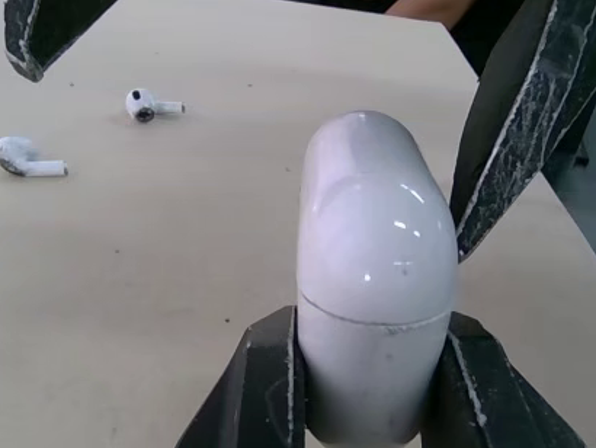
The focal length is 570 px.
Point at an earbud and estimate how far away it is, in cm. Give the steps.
Location: (144, 106)
Edges: (125, 105), (183, 105)
Size in pixels = 183 − 125 = 58 px
True size ≈ 2.9 cm
Distance = focal length × true size / size in pixels = 570 × 2.9 / 58 = 28.5 cm
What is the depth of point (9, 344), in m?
0.162
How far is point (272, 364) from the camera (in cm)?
7.4
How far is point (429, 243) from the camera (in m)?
0.069
